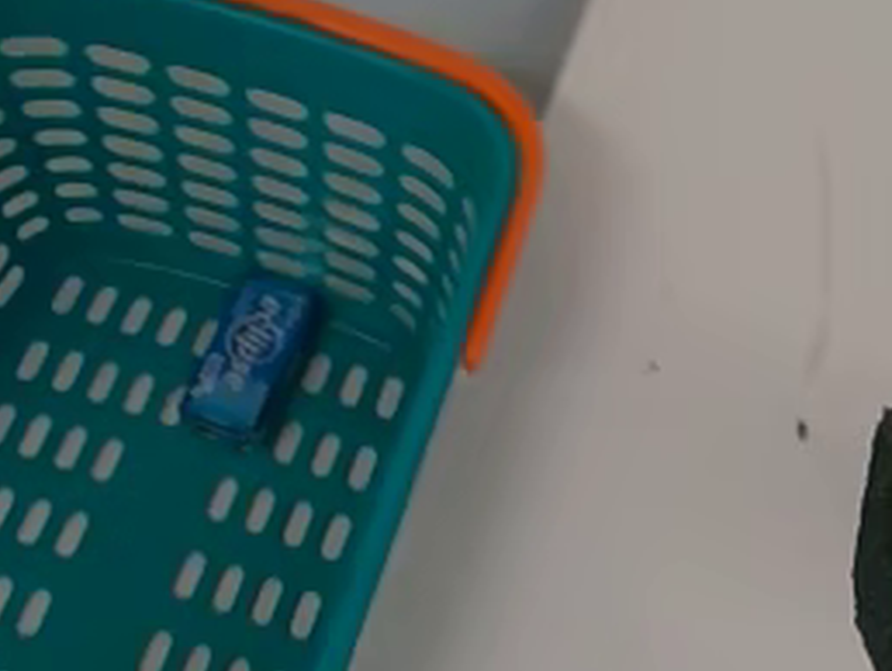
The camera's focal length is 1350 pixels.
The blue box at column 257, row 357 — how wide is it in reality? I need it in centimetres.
4.1 centimetres
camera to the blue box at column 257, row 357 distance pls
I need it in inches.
24.3 inches
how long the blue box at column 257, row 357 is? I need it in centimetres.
8.0 centimetres
